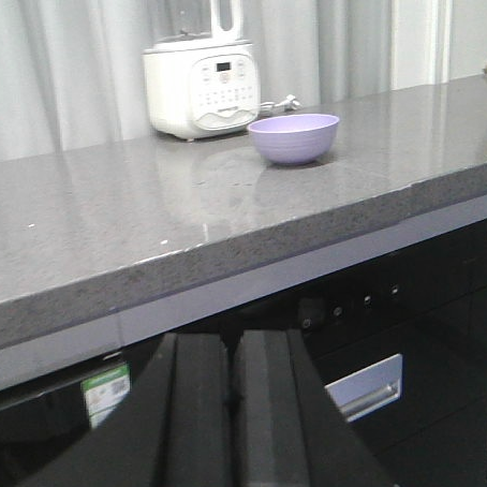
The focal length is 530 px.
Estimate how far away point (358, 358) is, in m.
0.71
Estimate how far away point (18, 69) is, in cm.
100.1
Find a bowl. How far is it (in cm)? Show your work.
Location: (292, 138)
Endpoints: (252, 139), (333, 139)
Size in the image = 333 − 252 = 81 px
True size ≈ 11.5 cm
Depth = focal length × true size ÷ size in the image = 530 × 11.5 ÷ 81 = 75.2 cm
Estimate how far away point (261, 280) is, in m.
0.60
